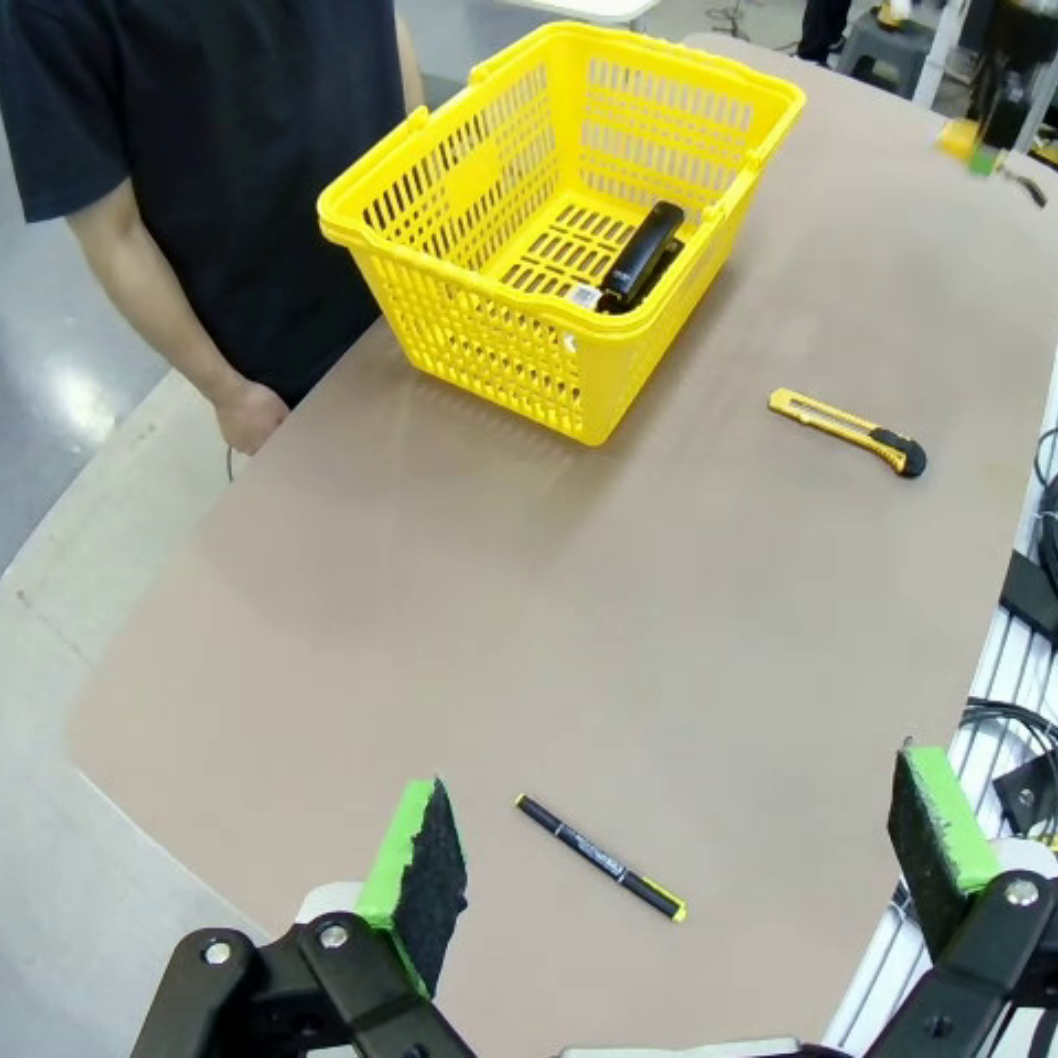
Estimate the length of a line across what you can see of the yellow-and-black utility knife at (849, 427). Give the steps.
Physical size ≈ 14.4 cm
Edges: (776, 390), (925, 466)
Apparent size = √((925 - 776)² + (466 - 390)²) = 167 px
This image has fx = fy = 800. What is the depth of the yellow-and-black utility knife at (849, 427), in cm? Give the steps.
Depth = focal length × physical size / apparent size = 800 × 14.4 / 167 = 69.0 cm
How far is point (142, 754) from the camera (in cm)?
49.9
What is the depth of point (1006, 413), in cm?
69.2
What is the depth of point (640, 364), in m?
0.580
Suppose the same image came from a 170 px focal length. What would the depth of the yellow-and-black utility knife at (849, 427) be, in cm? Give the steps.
Depth = focal length × physical size / apparent size = 170 × 14.4 / 167 = 14.7 cm
